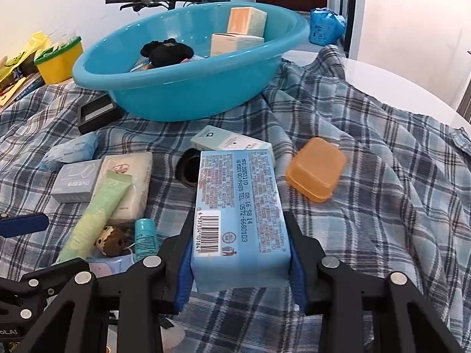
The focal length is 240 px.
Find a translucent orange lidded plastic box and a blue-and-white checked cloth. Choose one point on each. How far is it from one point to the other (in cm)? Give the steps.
Translucent orange lidded plastic box: at (316, 170), depth ≈ 17.6 cm
Blue-and-white checked cloth: at (374, 207), depth ≈ 18.1 cm
Gap across the image ≈ 6.9 cm
Depth gap = 18.1 - 17.6 = 0.5 cm
Straight-line distance = sqrt(gap across the image^2 + depth gap^2) = sqrt(6.9^2 + 0.5^2) = 6.9 cm
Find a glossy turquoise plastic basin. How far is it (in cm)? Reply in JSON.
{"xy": [177, 91], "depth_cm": 22.7}
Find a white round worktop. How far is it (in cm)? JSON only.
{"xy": [394, 87], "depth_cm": 33.1}
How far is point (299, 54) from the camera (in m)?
0.412
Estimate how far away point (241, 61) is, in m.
0.196
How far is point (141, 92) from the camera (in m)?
0.224
